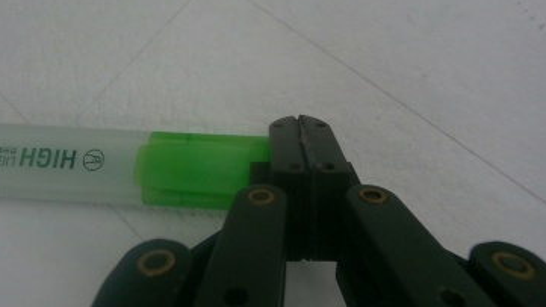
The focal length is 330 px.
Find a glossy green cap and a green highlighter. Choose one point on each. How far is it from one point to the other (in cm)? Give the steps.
Glossy green cap: at (192, 167), depth ≈ 8.8 cm
Green highlighter: at (130, 167), depth ≈ 9.7 cm
Gap in the image plane ≈ 2.1 cm
Depth gap = 9.7 − 8.8 = 0.9 cm
Straight-line distance = √(gap in the image plane² + depth gap²) = √(2.1² + 0.9²) = 2.3 cm
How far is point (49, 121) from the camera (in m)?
0.125
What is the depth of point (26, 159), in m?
0.111
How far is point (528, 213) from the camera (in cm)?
10.4
